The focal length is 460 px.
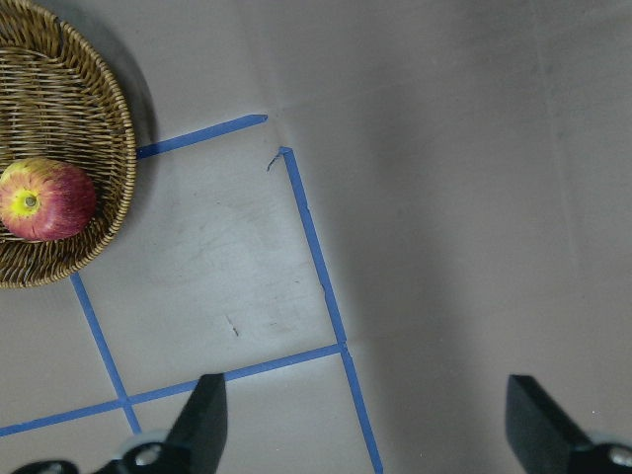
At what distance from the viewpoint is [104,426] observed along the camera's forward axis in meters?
0.48

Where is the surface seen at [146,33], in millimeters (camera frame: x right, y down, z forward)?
(-152, -177, 397)

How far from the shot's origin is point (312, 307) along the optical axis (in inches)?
17.63

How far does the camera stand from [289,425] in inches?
18.68

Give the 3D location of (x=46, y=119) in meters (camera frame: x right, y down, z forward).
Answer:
(-0.247, -0.105, 0.411)

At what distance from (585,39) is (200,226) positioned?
382 mm

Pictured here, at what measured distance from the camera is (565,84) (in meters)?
0.40

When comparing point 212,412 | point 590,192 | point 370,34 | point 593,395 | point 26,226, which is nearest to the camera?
point 212,412

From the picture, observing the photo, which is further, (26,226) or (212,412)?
(26,226)

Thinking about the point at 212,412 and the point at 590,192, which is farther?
the point at 590,192

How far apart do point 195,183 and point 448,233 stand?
24.2 centimetres

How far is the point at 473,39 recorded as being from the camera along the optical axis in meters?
0.40

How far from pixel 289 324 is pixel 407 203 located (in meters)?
0.16

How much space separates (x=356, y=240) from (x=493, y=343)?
172 millimetres

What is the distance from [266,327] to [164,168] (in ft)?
0.59

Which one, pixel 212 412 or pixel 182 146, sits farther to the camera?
pixel 182 146

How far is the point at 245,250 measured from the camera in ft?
1.43

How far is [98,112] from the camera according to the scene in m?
0.41

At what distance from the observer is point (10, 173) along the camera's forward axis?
0.36m

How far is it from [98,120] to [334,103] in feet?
0.70

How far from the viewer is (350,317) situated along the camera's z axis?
1.475 ft

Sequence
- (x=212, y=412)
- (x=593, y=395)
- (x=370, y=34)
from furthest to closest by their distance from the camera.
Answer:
(x=593, y=395)
(x=370, y=34)
(x=212, y=412)

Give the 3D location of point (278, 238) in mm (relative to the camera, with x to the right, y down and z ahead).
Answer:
(-40, 2, 434)
